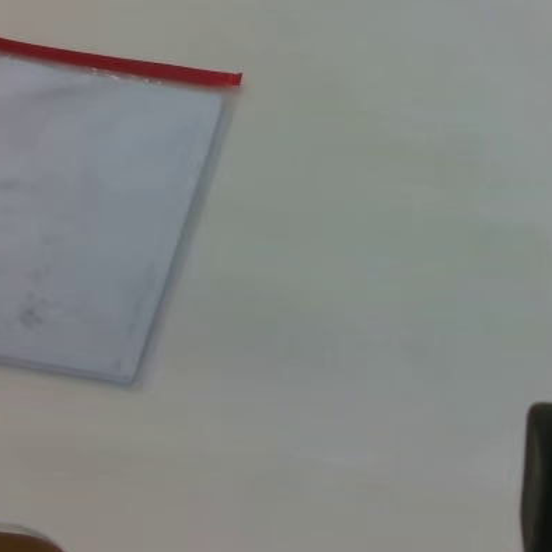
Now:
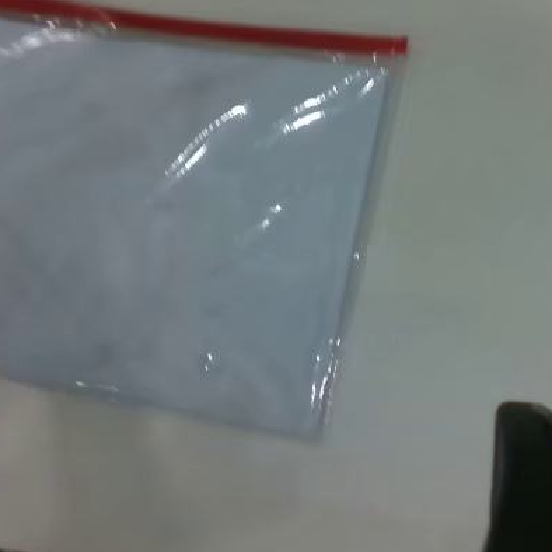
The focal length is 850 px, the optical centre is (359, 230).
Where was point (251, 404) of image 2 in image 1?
[69, 351]
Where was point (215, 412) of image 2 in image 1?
[30, 359]
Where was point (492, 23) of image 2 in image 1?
[310, 75]
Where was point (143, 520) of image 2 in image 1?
out of view
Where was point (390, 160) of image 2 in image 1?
[219, 163]
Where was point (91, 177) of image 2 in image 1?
out of view
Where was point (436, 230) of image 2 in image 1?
[256, 216]
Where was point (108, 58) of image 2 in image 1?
out of view
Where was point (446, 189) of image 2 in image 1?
[266, 187]
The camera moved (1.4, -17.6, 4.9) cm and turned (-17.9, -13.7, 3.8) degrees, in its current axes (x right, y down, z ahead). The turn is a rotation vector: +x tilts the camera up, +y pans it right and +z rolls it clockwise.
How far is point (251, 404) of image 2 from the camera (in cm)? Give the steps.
Match in image 1: (69, 351)
Lens distortion: small
Corrected for the turn = (69, 351) rotated by (17.9, 13.7, -3.8) degrees = (283, 94)
Parallax in y = 94 - 404 = -310 px
Pixels from centre = 94 - 230 = -136 px
Depth = (focal length * move down - pixels from centre * move ahead) / parallax = (850 * (-17.6) - (-136) * 4.9) / (-310) = (-14960 - (-666.4)) / (-310) = -14293.6 / (-310) = 46.1 cm
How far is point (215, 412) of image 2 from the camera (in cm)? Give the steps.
Match in image 1: (30, 359)
Lens distortion: small
Corrected for the turn = (30, 359) rotated by (17.9, 13.7, -3.8) degrees = (249, 104)
Parallax in y = 104 - 412 = -308 px
Pixels from centre = 104 - 230 = -126 px
Depth = (focal length * move down - pixels from centre * move ahead) / parallax = (850 * (-17.6) - (-126) * 4.9) / (-308) = (-14960 - (-617.4)) / (-308) = -14342.6 / (-308) = 46.6 cm
